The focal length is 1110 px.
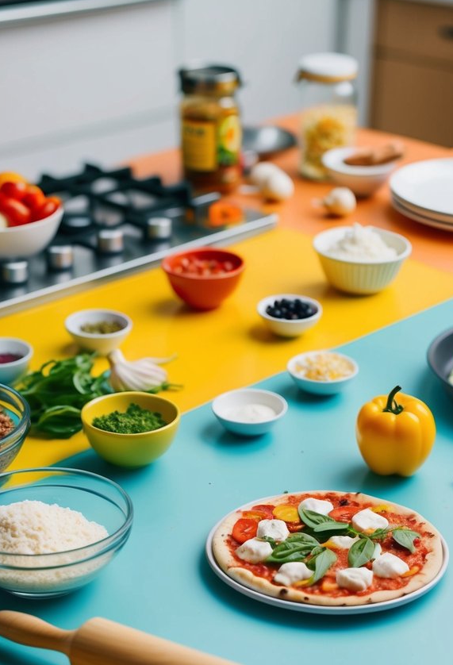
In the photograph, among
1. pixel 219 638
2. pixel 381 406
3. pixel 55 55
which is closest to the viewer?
pixel 219 638

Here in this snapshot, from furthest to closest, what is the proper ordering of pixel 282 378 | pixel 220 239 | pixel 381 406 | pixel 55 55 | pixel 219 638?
1. pixel 55 55
2. pixel 220 239
3. pixel 282 378
4. pixel 381 406
5. pixel 219 638

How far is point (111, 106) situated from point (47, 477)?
8.87 ft

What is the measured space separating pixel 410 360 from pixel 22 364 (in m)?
0.58

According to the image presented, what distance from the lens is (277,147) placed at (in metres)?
2.56

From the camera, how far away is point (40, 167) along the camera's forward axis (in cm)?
374

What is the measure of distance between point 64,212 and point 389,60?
2.49 metres

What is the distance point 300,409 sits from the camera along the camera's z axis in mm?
1567

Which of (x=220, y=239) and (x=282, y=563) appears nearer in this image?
(x=282, y=563)

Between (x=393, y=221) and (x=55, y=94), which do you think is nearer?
(x=393, y=221)

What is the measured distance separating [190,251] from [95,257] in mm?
205

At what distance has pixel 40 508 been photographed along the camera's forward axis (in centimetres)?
119

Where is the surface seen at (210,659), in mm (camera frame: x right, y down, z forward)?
(-15, 300, 1010)

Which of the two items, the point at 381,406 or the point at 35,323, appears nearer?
the point at 381,406

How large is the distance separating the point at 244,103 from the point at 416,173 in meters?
2.03

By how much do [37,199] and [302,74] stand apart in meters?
0.73

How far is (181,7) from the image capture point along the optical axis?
394cm

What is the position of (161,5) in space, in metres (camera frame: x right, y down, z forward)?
(-0.22, -1.13, 3.90)

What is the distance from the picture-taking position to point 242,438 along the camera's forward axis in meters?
1.50

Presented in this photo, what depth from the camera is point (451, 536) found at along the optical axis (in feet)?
4.17

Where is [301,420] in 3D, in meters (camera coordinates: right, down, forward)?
(0.10, 0.12, 1.54)

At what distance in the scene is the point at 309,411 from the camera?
1.56 meters

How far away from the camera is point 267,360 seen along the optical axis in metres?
1.70
